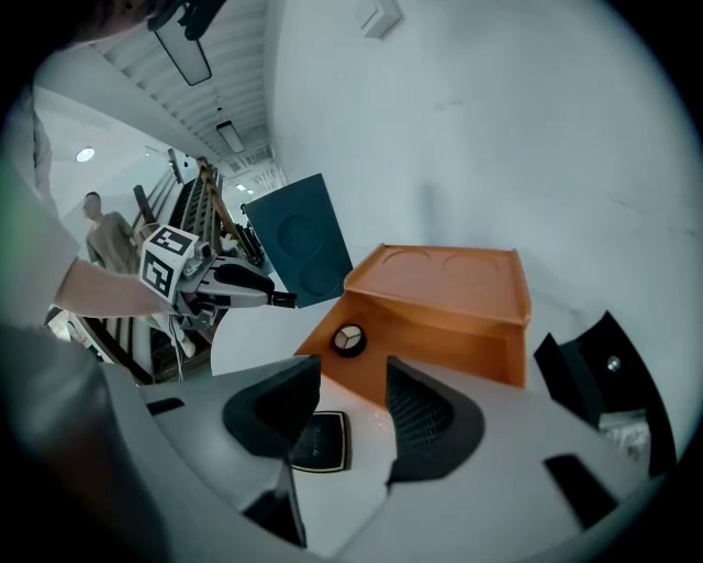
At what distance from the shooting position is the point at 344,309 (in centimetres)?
25.9

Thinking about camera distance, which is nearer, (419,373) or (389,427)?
(419,373)

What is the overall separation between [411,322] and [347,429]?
6.48 inches

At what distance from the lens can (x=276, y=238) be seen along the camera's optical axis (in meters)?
0.28

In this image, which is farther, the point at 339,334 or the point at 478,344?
the point at 339,334

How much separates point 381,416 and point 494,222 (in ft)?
1.11

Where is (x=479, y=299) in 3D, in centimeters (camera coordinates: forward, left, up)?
(16.3, -14.5, -2.3)

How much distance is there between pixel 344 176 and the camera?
66.1 cm

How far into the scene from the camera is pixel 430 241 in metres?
0.40

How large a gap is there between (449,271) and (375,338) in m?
0.15

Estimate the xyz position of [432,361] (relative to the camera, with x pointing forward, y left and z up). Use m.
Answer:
(0.184, -0.099, -0.102)

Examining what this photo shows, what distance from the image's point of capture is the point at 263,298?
223 millimetres

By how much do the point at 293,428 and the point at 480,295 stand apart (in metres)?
0.21

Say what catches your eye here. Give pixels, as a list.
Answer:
- compact (316,440)

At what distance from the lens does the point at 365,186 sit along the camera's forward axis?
1.829ft

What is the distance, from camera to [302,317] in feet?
1.12

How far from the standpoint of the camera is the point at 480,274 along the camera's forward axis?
0.19m

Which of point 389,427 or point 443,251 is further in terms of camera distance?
point 443,251
